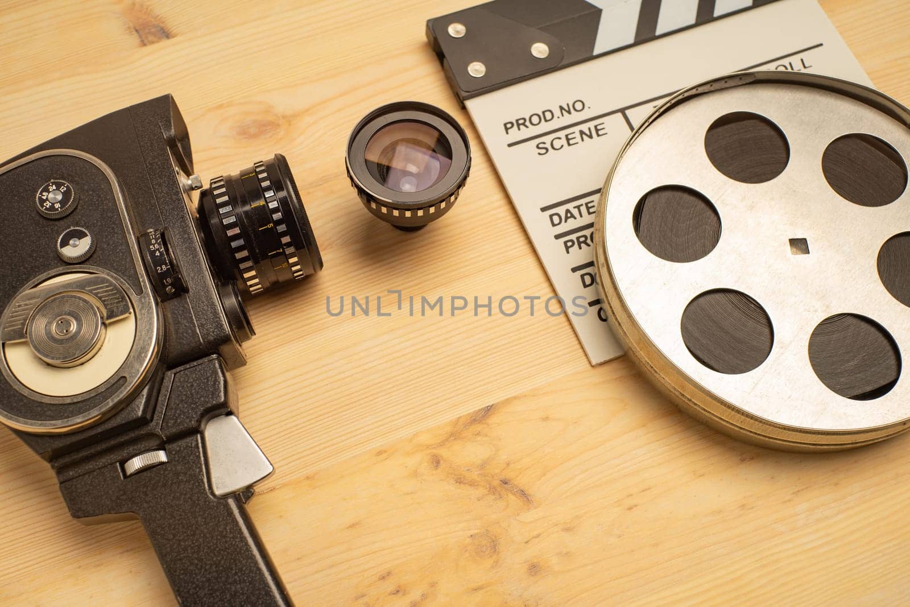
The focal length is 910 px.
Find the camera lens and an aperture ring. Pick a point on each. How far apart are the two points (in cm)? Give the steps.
Camera lens: at (259, 227), depth: about 33.3 cm
Aperture ring: at (278, 219), depth: about 33.3 cm
Offset across the image: about 0.8 cm
Depth offset = 33.3 - 33.3 = 0.0 cm
Straight-line distance = sqrt(offset across the image^2 + depth offset^2) = sqrt(0.8^2 + 0.0^2) = 0.8 cm
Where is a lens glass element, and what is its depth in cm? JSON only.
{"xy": [409, 156], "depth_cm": 35.9}
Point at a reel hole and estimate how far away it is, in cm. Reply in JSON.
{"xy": [727, 331], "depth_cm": 35.0}
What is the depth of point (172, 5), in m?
0.413
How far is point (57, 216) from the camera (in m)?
0.318
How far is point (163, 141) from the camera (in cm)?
33.6
